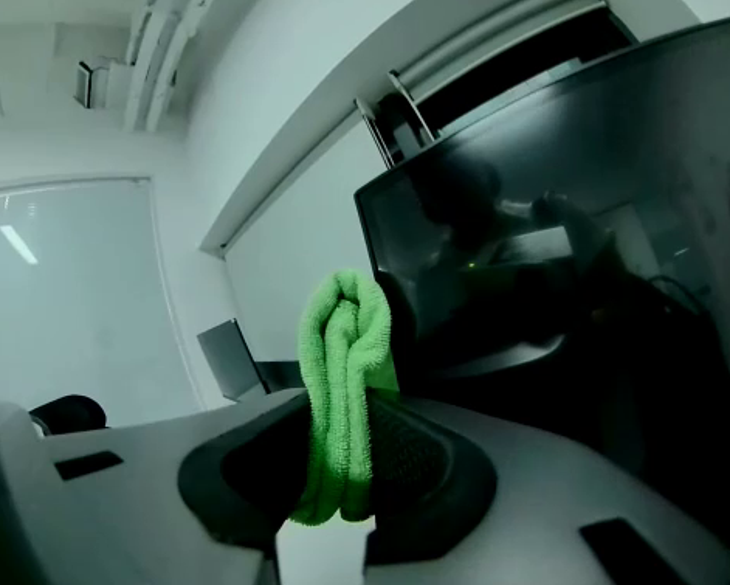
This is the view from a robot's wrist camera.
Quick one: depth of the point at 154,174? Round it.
Maybe 45 in.
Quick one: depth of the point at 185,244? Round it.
Maybe 49 in.
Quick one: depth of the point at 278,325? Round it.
Maybe 45 in.
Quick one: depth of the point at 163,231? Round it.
Maybe 46 in.
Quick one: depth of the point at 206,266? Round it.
Maybe 53 in.
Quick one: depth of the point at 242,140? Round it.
Maybe 32 in.
